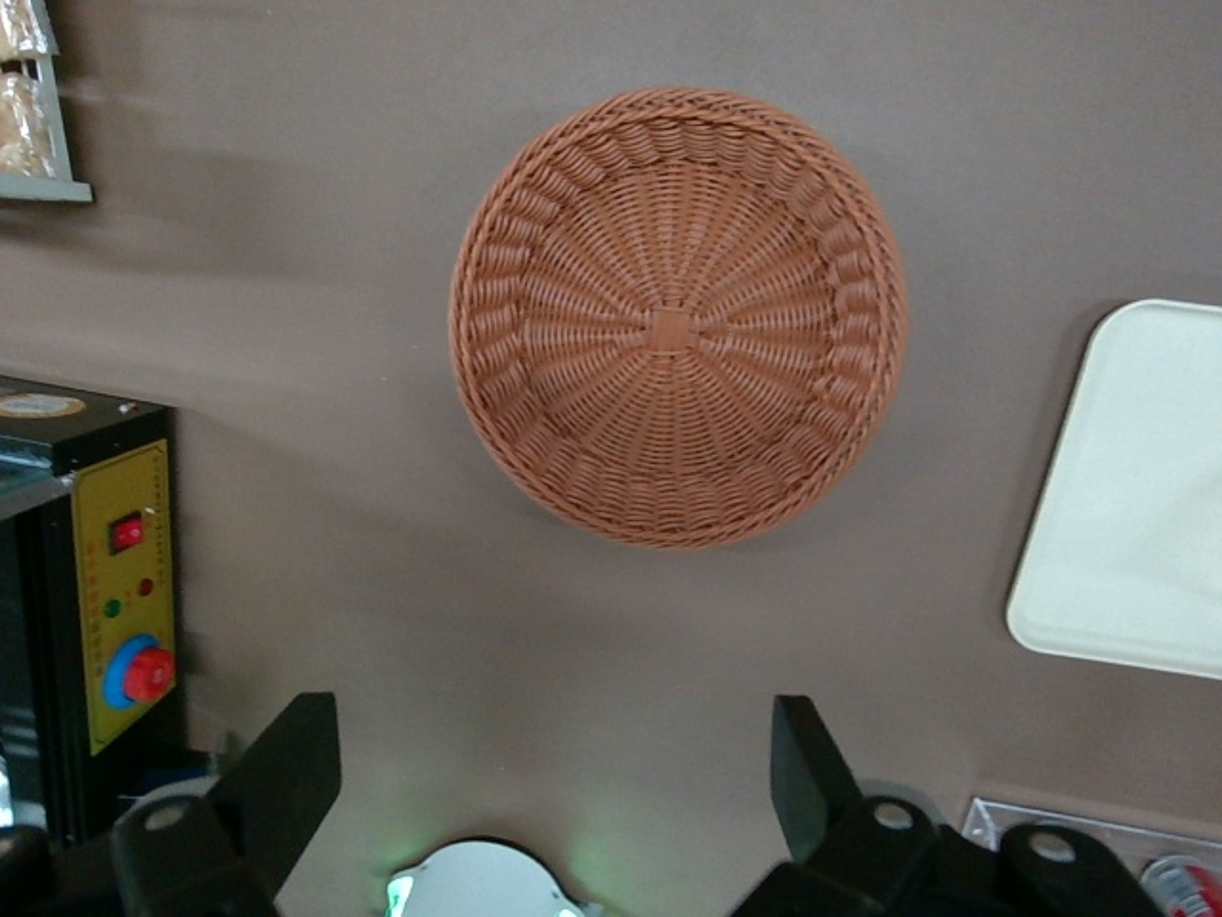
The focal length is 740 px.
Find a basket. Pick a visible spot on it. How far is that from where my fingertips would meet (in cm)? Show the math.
Where the fingertips would meet: pixel (561, 705), depth: about 16.3 cm
Basket: pixel (680, 314), depth: about 51.6 cm
Forward = object depth - fingertip depth = 51.6 - 16.3 = 35.3 cm
Right of the fingertips: about 5.7 cm
Down from the fingertips: about -16.0 cm
Distance = sqrt(forward^2 + right^2 + down^2) = sqrt(35.3^2 + 5.7^2 + (-16.0)^2) = 39.2 cm
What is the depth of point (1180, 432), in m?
0.51
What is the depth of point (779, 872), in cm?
8.7
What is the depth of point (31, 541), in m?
0.48
